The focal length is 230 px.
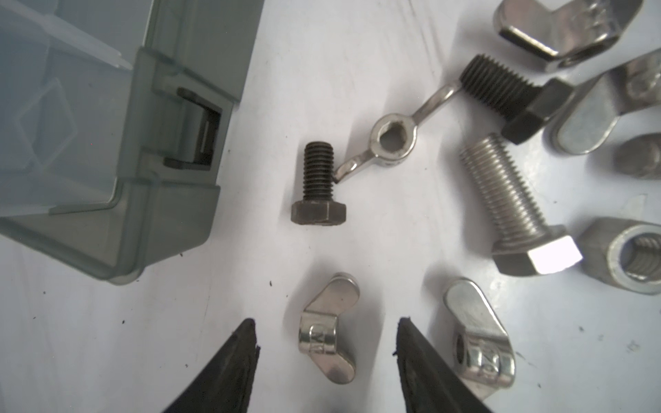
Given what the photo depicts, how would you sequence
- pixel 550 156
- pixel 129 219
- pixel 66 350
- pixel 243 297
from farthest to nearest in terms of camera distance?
1. pixel 66 350
2. pixel 243 297
3. pixel 550 156
4. pixel 129 219

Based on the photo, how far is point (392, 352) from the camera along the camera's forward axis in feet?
0.364

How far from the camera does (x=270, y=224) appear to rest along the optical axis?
0.118m

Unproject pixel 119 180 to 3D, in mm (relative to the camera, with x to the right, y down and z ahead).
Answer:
(-66, -6, 74)

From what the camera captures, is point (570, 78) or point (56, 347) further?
point (56, 347)

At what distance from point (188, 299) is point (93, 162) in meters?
0.080

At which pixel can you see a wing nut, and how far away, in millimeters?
[329,343], 102 millimeters

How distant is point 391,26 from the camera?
0.342 ft

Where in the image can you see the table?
(107,340)

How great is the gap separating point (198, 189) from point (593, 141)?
0.159m

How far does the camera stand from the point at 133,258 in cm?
7.8

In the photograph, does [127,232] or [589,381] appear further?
[589,381]

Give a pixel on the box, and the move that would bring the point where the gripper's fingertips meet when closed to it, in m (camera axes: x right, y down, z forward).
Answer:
(171, 214), offset (-0.058, -0.046, -0.007)

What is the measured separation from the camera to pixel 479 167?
9.0 centimetres

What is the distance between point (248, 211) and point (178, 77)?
62 mm

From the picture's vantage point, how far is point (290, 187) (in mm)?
116

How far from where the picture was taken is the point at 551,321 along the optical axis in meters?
0.098

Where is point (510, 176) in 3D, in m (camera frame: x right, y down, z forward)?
(0.068, -0.008, 0.085)

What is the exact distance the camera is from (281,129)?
0.377 ft

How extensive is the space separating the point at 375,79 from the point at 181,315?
0.155 m
